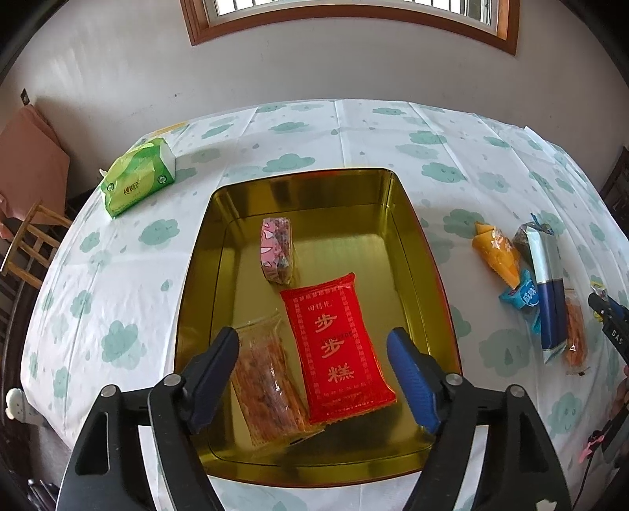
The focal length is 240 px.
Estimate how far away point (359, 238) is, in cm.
22.9
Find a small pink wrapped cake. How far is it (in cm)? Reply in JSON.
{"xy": [277, 251], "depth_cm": 18.8}
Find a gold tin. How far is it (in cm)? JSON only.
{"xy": [400, 244], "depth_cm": 21.4}
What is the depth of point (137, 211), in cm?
29.8
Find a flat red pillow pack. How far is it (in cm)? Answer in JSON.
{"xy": [337, 349], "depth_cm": 16.2}
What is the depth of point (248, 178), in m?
0.297
